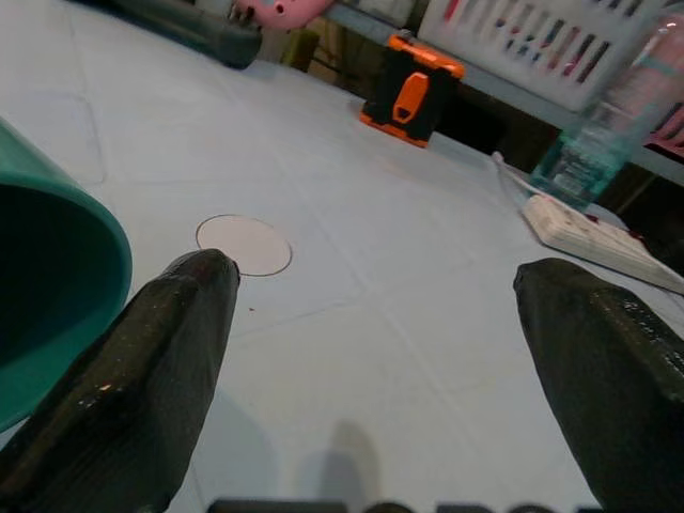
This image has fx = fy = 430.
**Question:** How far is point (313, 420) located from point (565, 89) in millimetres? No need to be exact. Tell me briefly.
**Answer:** Close to 511 mm.

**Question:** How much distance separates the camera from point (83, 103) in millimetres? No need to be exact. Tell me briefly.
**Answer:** Close to 273 mm.

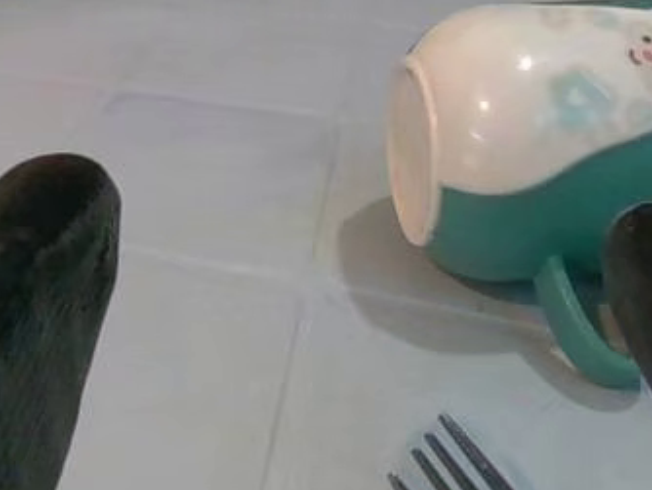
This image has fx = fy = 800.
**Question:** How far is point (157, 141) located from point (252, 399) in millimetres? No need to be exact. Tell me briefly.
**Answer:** Close to 142 mm.

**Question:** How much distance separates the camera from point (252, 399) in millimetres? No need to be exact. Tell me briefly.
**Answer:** Close to 202 mm.

